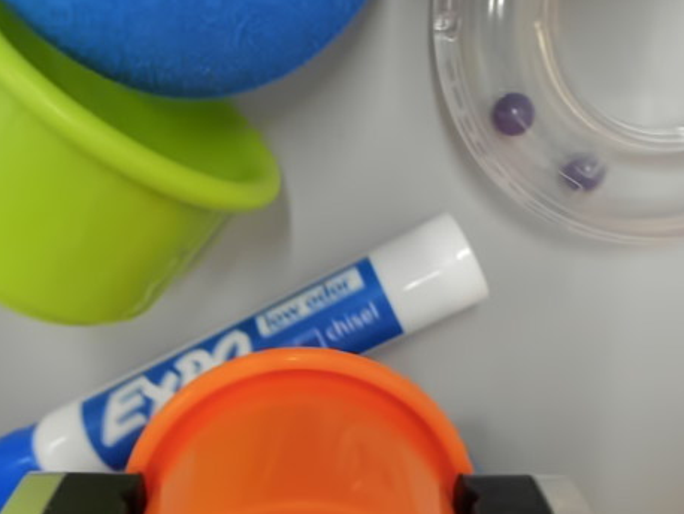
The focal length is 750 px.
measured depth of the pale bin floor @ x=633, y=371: 0.166 m
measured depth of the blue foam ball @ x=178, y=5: 0.093 m
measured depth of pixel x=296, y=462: 0.097 m
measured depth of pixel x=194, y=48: 0.098 m
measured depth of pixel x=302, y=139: 0.150 m
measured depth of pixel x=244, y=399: 0.113 m
